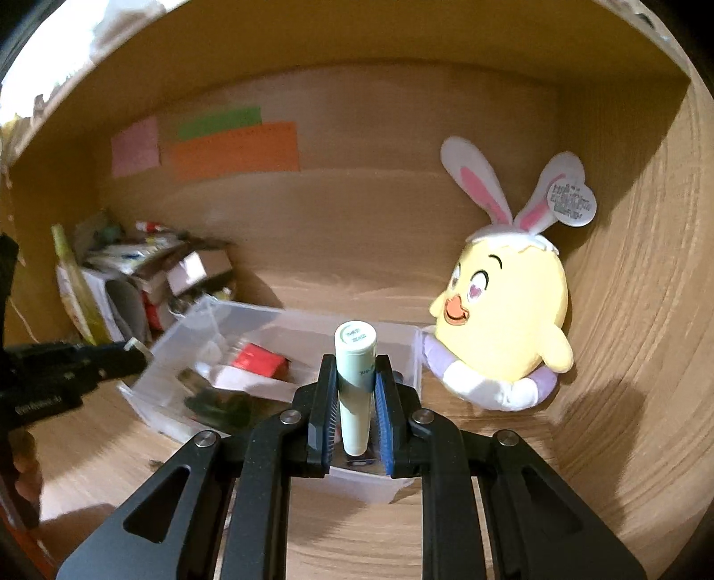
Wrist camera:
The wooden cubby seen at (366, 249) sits 13.8 inches from the camera.
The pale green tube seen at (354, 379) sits 4.2 inches from the camera.
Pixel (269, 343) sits 12.6 inches from the camera.
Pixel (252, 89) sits 10.2 inches from the camera.
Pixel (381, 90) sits 9.7 inches from the camera.
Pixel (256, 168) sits 12.4 inches from the camera.
